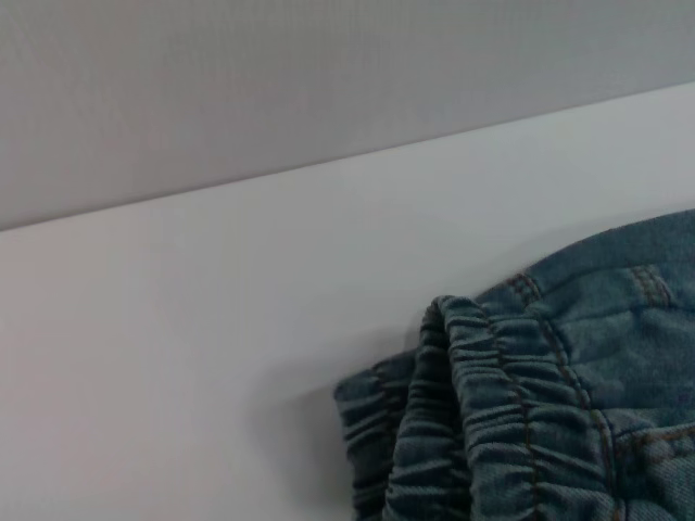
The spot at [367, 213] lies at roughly 321 mm from the camera.
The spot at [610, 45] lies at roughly 329 mm from the camera.
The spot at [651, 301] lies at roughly 263 mm from the camera.
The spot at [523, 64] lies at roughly 322 mm from the camera.
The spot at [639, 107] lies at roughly 358 mm from the camera.
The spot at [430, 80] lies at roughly 313 mm from the camera.
